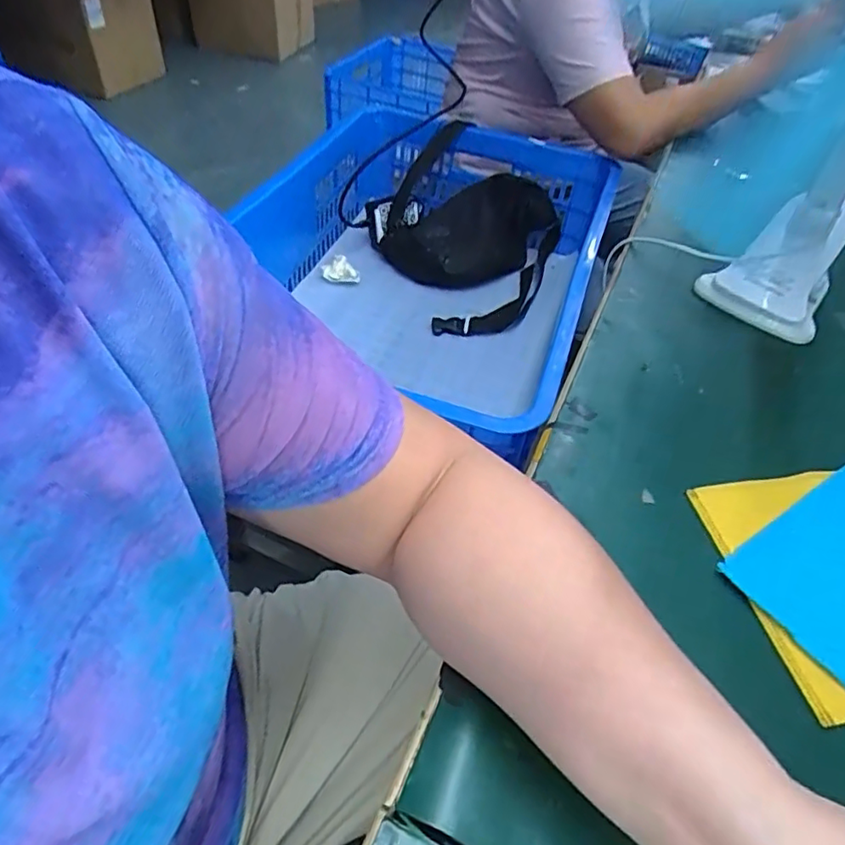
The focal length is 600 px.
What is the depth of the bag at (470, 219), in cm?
89.4
